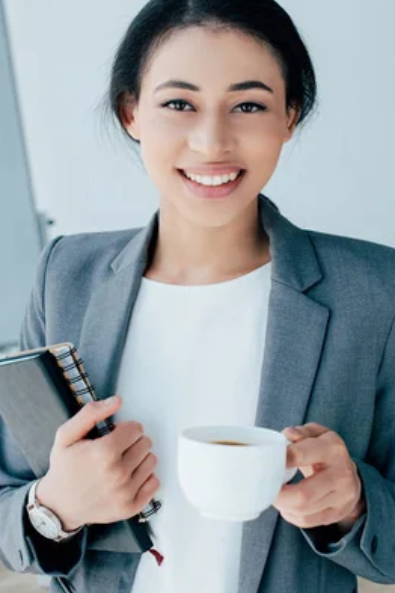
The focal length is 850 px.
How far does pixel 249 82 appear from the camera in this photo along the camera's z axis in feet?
2.83

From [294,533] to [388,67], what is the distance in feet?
8.70

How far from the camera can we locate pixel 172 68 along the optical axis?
87cm

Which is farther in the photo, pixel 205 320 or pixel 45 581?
pixel 45 581

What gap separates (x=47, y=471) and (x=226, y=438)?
24 centimetres

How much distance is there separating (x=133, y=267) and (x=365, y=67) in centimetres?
250

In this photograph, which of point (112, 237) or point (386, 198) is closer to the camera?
point (112, 237)

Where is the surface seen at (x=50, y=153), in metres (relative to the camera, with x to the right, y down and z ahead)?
(-0.59, -0.57, 3.39)

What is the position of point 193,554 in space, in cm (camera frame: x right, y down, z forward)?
(0, 27, 89)

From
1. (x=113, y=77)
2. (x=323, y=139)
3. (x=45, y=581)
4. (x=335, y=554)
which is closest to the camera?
(x=335, y=554)

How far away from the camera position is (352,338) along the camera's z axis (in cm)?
88

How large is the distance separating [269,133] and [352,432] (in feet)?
1.07

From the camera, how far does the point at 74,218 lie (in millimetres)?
3421

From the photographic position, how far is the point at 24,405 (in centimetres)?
84

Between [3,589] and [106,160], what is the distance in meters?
1.96

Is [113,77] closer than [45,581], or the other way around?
[113,77]

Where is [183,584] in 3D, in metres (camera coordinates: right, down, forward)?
(-0.01, 0.30, 0.89)

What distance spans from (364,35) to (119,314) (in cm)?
257

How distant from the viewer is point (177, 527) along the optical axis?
0.90 metres

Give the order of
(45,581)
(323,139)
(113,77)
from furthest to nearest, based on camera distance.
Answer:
(323,139) → (45,581) → (113,77)

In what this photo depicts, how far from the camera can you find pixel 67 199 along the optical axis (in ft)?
11.2

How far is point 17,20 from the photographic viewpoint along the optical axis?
3323mm

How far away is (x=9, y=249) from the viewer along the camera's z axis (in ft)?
7.59
